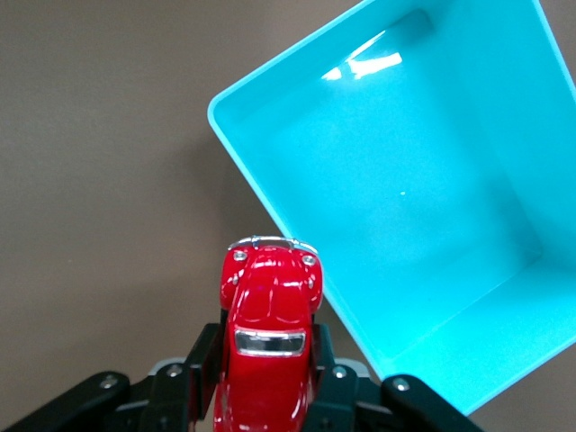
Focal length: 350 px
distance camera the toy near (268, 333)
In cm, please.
13 centimeters
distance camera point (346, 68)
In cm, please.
33 centimeters
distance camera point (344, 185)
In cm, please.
35 centimeters
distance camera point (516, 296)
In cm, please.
36 centimeters
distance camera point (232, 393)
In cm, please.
13 centimeters
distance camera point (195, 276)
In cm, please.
35 centimeters
